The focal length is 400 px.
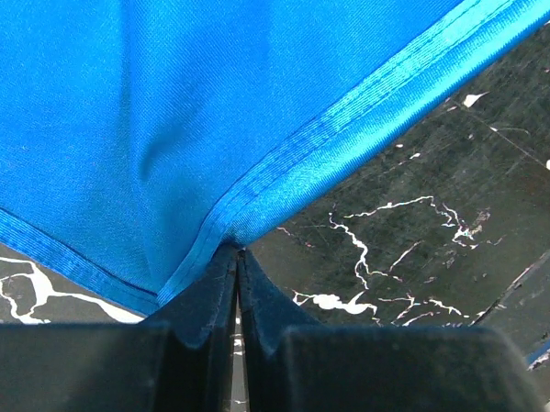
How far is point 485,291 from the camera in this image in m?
0.205

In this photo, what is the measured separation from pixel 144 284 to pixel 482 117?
134 millimetres

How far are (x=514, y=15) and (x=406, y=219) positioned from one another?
7.7 cm

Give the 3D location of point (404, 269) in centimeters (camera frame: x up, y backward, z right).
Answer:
(-2.8, -18.0, 5.7)

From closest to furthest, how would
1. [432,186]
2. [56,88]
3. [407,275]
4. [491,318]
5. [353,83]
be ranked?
1. [56,88]
2. [353,83]
3. [432,186]
4. [407,275]
5. [491,318]

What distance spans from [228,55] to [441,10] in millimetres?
64

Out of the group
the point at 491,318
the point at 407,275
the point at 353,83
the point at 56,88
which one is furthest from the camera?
the point at 491,318

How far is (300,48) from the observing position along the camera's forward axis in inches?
4.50

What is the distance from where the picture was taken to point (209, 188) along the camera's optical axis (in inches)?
4.95

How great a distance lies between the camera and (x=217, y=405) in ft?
0.198

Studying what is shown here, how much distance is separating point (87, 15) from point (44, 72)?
19 millimetres

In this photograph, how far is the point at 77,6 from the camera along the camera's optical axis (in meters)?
0.095

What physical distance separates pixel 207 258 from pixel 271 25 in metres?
0.074

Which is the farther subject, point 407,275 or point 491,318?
point 491,318

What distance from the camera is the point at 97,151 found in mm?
113

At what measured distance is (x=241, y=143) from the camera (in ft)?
0.402

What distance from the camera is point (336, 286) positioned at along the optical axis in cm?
17.5

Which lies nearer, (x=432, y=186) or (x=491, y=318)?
(x=432, y=186)

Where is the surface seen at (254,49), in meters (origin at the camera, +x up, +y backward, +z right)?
(0.044, -0.111, -0.006)

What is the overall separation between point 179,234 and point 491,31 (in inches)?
4.50

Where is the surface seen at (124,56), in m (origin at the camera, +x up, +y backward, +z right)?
(0.040, -0.103, -0.041)

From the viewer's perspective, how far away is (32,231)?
0.386ft
